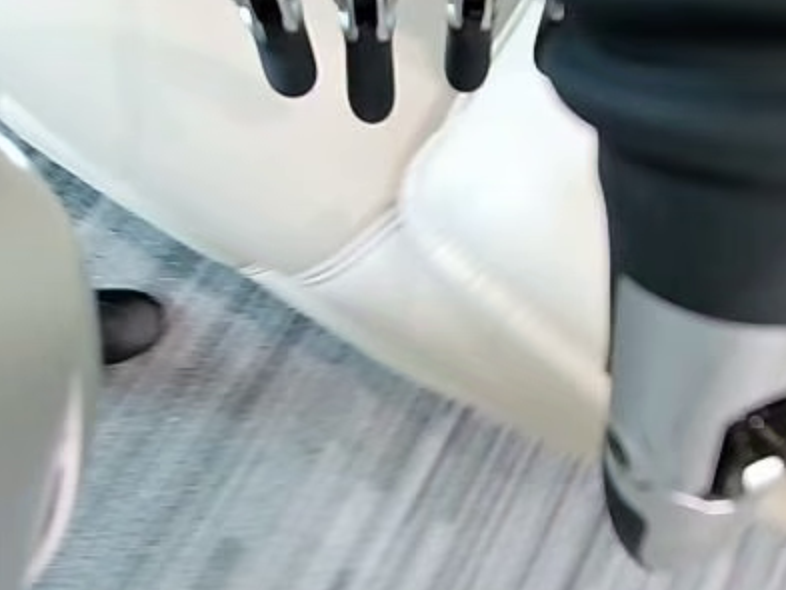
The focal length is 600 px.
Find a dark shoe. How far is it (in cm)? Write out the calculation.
Position in the image: (133, 321)
Edge pixels: (129, 290), (135, 354)
Size in the image = √((135 − 129)² + (354 − 290)²) = 64 px
True size ≈ 6.0 cm
Distance from the camera = focal length × true size ÷ size in the image = 600 × 6.0 ÷ 64 = 56.2 cm
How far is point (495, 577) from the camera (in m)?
0.732
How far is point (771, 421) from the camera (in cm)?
7.1
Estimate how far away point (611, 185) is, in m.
0.070
